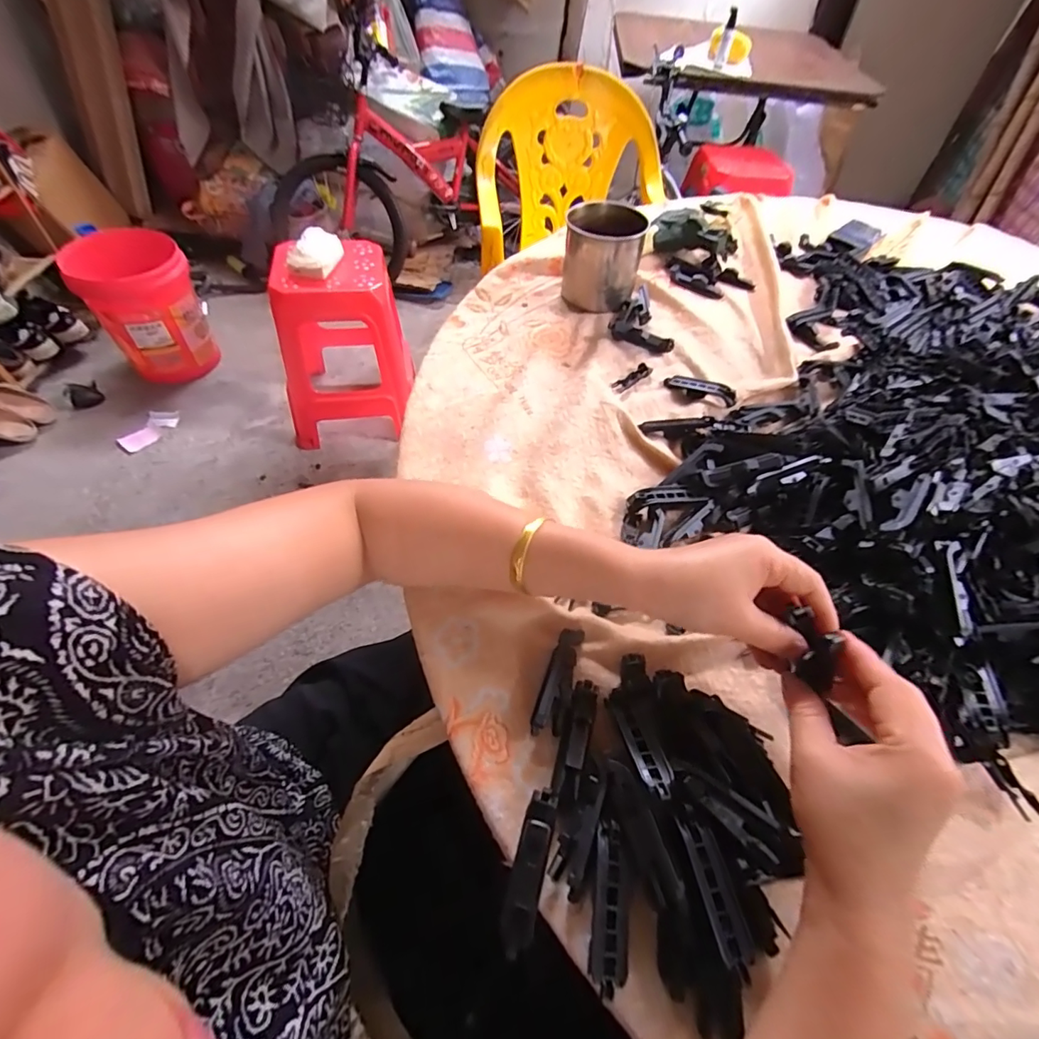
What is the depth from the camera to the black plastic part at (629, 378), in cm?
51.5
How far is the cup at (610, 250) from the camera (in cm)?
58.0
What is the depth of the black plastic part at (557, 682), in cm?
32.5
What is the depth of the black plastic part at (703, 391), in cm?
49.7
